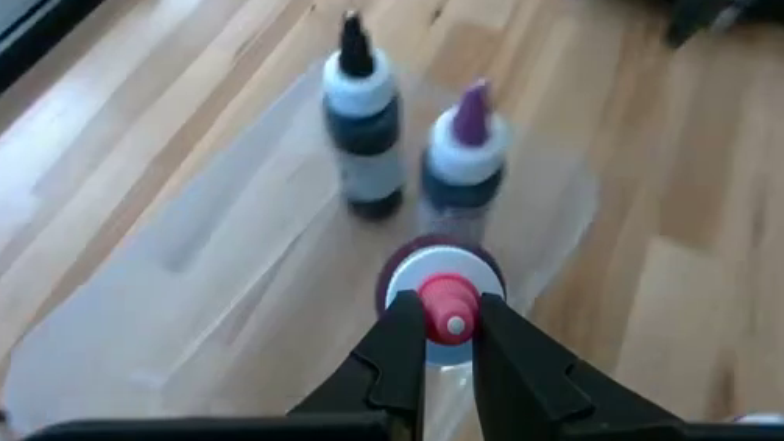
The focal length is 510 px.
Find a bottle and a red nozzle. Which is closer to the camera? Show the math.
Bottle: pixel (359, 81), depth ≈ 20.5 cm
Red nozzle: pixel (449, 293), depth ≈ 10.5 cm
Depths: 10.5 < 20.5
Closer to the camera: red nozzle
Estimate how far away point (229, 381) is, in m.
0.252
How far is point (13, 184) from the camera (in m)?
0.305
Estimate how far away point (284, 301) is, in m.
0.271
